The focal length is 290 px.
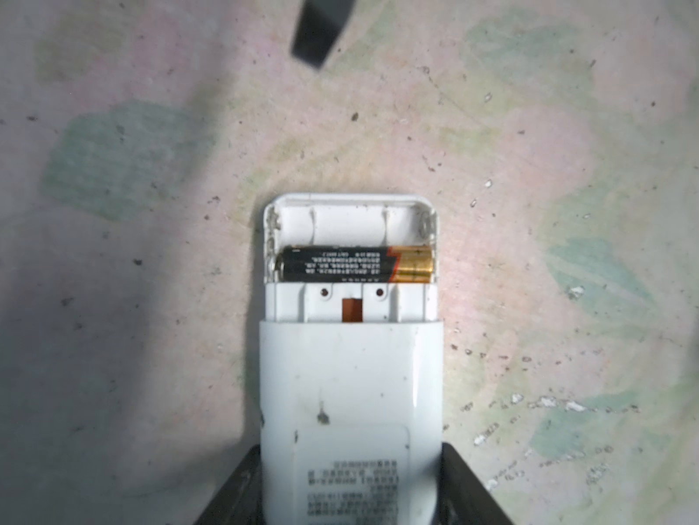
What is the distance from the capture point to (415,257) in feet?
0.289

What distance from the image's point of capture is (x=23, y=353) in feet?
0.283

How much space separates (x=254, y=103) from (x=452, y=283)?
0.087m

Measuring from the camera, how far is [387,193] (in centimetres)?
10.2

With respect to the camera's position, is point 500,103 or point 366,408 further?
point 500,103

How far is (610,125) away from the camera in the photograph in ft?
0.375

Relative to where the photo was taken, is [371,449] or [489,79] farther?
[489,79]

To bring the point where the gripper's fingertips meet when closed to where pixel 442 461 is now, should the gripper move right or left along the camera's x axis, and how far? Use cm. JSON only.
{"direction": "right", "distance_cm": 2.8}

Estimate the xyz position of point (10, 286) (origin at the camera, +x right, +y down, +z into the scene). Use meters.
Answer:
(-0.101, 0.006, 0.087)

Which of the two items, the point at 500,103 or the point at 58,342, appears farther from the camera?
the point at 500,103

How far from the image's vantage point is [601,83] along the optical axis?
0.114 metres

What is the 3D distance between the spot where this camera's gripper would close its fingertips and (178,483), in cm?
5.5

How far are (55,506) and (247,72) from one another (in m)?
0.140

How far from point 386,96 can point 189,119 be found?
63mm

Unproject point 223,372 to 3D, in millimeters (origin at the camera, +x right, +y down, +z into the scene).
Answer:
(-41, 34, 93)

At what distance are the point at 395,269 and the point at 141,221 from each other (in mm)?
79

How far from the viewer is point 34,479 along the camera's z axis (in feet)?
0.279

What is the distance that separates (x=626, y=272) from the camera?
0.114m

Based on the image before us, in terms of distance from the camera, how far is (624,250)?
114 mm

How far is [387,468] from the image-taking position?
7.9 centimetres

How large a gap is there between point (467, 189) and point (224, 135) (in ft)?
0.273

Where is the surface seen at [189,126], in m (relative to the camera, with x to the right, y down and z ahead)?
(-0.050, -0.039, 0.095)

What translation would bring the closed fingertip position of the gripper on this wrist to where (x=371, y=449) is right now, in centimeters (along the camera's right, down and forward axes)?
(0.7, -0.9, -1.1)

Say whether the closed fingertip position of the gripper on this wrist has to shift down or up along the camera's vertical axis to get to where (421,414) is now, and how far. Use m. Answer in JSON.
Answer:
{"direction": "up", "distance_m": 0.018}

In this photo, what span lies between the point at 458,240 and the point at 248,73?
0.086 meters
